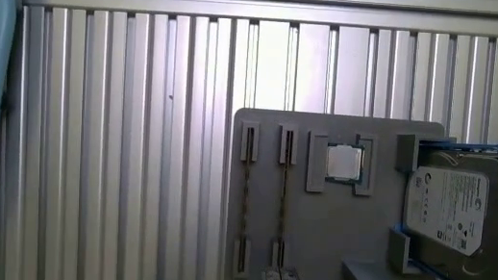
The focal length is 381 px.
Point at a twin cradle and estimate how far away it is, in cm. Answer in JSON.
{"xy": [242, 256], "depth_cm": 35.5}
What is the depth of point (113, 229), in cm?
37.3
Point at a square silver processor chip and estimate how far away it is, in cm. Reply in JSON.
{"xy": [342, 162], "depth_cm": 36.0}
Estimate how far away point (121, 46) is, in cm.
36.6
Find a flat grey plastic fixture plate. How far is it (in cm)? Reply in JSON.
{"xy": [329, 244], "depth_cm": 37.3}
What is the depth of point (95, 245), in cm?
37.4
